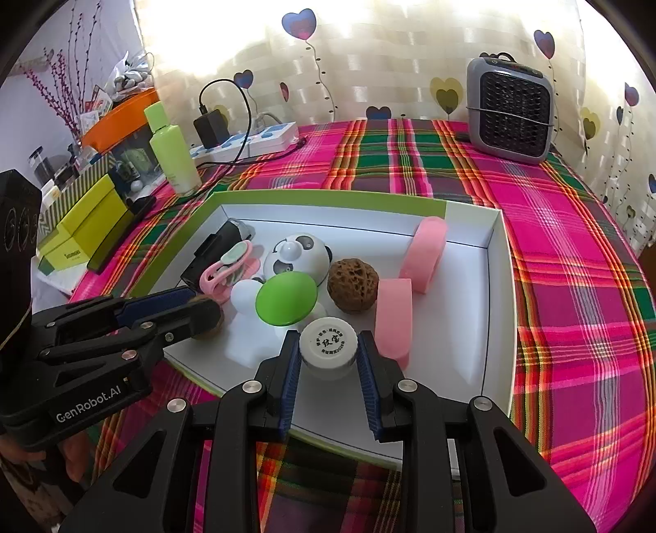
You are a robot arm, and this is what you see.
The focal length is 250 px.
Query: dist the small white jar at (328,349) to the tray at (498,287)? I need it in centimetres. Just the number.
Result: 9.8
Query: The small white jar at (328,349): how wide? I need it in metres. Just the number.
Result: 0.026
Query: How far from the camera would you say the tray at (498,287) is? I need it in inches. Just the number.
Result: 4.5
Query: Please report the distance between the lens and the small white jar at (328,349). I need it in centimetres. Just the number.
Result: 10.7
